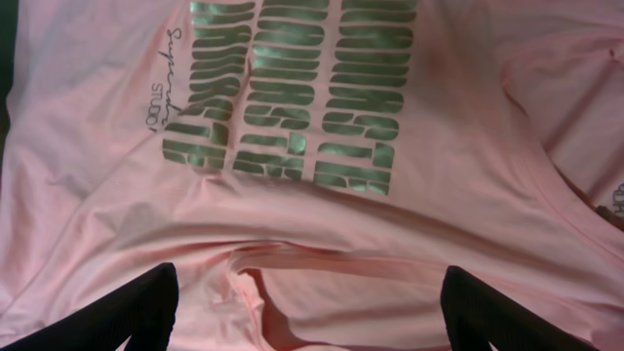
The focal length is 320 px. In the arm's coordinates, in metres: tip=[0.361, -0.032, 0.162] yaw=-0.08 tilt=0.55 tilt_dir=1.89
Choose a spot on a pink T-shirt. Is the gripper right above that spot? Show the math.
Pink T-shirt: pixel (283, 144)
Spot straight below the gripper: (358, 231)
Gap right in the picture ~ -0.065 m
Gap up in the picture ~ 0.074 m
Picture right, in the arm's axes = (cos(yaw), sin(yaw)) = (cos(-0.08), sin(-0.08)) = (0.997, -0.080)
Picture up, in the arm's axes = (-sin(yaw), cos(yaw)) = (0.080, 0.997)
Move = gap right * picture right + gap up * picture up = -0.065 * (0.997, -0.080) + 0.074 * (0.080, 0.997) = (-0.059, 0.079) m
Target = tip + move = (0.361, -0.032) + (-0.059, 0.079) = (0.302, 0.047) m
Length of the move = sqrt((-0.059)**2 + 0.079**2) = 0.099 m
Lined up (within 0.02 m)? 0.099 >= 0.02, so no
